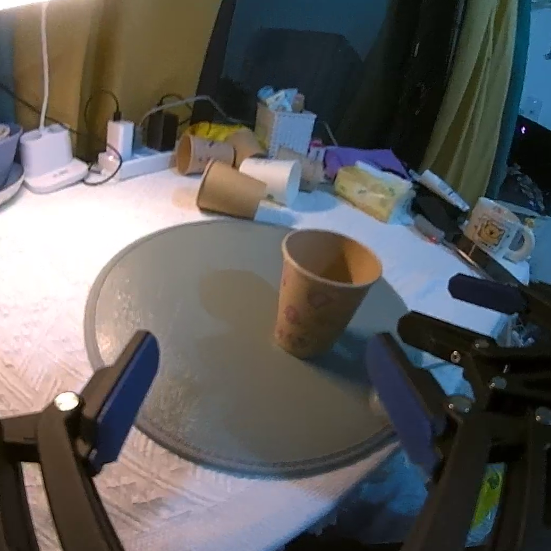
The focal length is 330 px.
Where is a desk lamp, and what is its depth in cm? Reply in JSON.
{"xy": [51, 167], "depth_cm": 41.5}
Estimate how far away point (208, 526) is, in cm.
12.8
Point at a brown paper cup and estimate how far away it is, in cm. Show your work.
Location: (335, 262)
Opposite edges: (324, 351), (334, 233)
Size in the image = √((334 - 324)² + (351 - 233)²) = 118 px
Actual size ≈ 9.3 cm
Distance from the camera = focal length × actual size / size in the image = 330 × 9.3 / 118 = 26.0 cm
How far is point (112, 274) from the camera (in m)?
0.284
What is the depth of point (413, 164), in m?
1.130
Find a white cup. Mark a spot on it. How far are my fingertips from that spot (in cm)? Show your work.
Where the fingertips would meet: at (260, 337), depth ≈ 13.1 cm
White cup: at (281, 176), depth ≈ 45.3 cm
Forward = object depth - fingertip depth = 45.3 - 13.1 = 32.2 cm
Right of the fingertips ≈ 3.0 cm
Down from the fingertips ≈ -14.3 cm
Distance = √(forward² + right² + down²) = √(32.2² + 3.0² + (-14.3)²) = 35.4 cm
